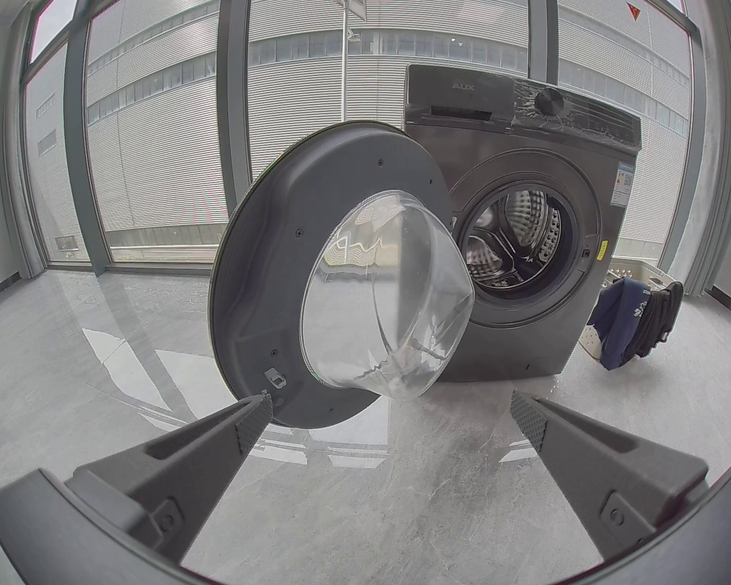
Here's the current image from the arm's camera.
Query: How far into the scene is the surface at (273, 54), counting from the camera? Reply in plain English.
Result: The estimated depth of the surface at (273, 54) from the camera is 90.2 cm.
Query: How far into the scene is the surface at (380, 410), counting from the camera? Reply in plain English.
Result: The estimated depth of the surface at (380, 410) from the camera is 71.6 cm.
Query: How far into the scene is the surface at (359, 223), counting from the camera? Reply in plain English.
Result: The estimated depth of the surface at (359, 223) from the camera is 26.0 cm.
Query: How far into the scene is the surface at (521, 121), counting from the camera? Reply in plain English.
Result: The estimated depth of the surface at (521, 121) from the camera is 37.9 cm.
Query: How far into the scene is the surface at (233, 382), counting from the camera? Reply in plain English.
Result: The estimated depth of the surface at (233, 382) from the camera is 24.2 cm.
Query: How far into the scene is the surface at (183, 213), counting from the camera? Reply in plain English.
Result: The estimated depth of the surface at (183, 213) from the camera is 135.3 cm.
